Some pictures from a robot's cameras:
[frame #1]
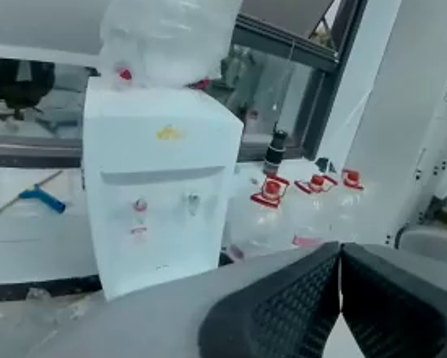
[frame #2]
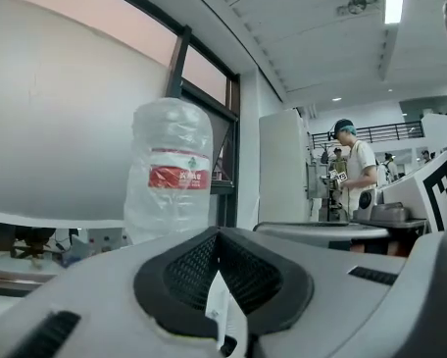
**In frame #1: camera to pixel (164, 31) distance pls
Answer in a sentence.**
Its depth is about 16.5 in.

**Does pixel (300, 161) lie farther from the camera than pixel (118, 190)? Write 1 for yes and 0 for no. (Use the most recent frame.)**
1

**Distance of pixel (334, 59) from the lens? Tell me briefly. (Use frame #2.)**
Estimated at 60.5 in.

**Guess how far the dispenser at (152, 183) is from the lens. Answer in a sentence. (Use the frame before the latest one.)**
That's 21.0 in.

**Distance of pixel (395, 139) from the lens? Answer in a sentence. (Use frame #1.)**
That's 41.8 in.

